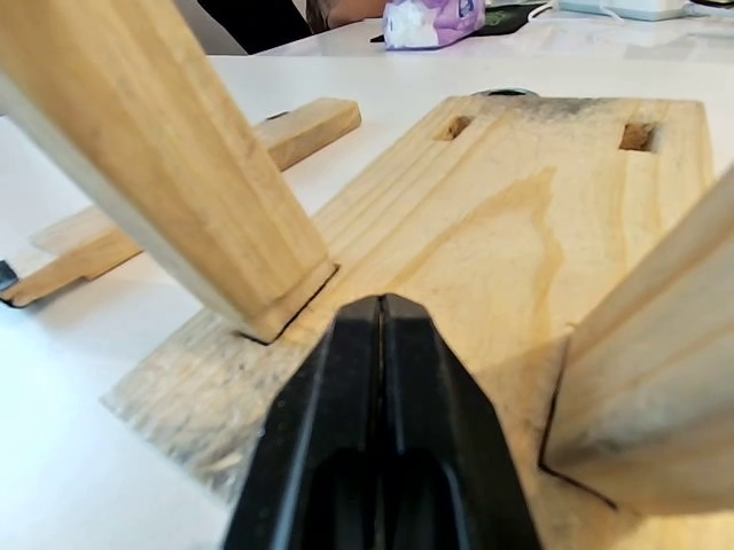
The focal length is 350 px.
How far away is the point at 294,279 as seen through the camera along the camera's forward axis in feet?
0.373

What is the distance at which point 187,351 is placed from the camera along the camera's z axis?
0.113 m

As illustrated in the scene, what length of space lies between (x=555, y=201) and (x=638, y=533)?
0.110 m

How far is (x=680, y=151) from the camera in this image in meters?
0.147

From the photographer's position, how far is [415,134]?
0.208 meters

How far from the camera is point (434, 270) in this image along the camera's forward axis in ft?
0.395

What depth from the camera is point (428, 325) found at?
0.074m

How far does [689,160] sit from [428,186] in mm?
106

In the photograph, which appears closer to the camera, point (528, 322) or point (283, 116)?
point (528, 322)

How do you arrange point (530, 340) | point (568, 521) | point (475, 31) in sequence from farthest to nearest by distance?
1. point (475, 31)
2. point (530, 340)
3. point (568, 521)

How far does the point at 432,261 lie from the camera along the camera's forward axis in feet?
0.405

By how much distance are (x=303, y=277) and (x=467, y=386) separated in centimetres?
7.0

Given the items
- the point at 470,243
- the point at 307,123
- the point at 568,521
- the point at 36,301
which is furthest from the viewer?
the point at 307,123

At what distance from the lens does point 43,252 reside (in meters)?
0.170

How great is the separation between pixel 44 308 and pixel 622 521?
0.756ft

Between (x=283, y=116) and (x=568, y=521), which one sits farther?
(x=283, y=116)

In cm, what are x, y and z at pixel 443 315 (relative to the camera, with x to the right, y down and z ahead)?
(2.2, 0.7, 10.6)

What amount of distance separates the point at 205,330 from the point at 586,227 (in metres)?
0.137

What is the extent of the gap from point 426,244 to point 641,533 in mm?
97

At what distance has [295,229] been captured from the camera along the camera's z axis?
0.112m

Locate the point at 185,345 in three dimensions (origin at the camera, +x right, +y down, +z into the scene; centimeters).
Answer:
(-6.2, 1.8, 11.5)

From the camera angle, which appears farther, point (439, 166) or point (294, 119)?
point (294, 119)

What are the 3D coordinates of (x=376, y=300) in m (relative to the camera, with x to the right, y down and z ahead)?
(0.001, 0.002, 0.088)
